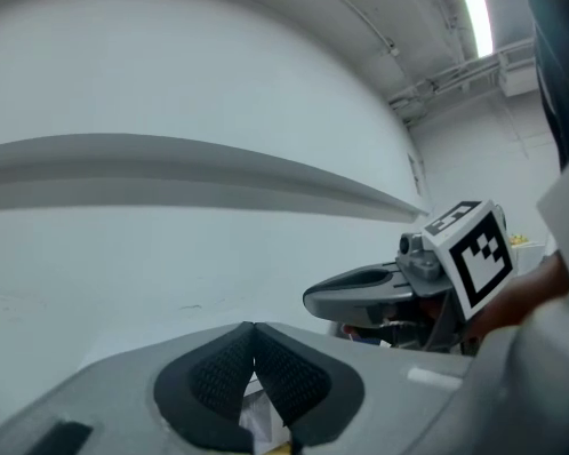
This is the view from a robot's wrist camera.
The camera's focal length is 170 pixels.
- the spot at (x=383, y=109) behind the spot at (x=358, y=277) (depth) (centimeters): 154.1
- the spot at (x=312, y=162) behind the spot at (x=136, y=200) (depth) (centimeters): 30.1
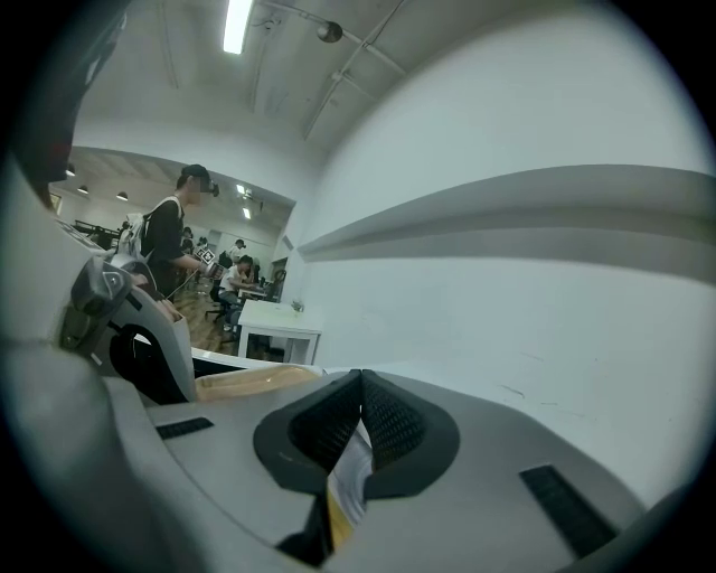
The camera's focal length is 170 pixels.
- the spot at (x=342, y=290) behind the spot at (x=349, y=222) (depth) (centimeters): 20.6
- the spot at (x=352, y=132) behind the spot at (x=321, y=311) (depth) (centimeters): 21.2
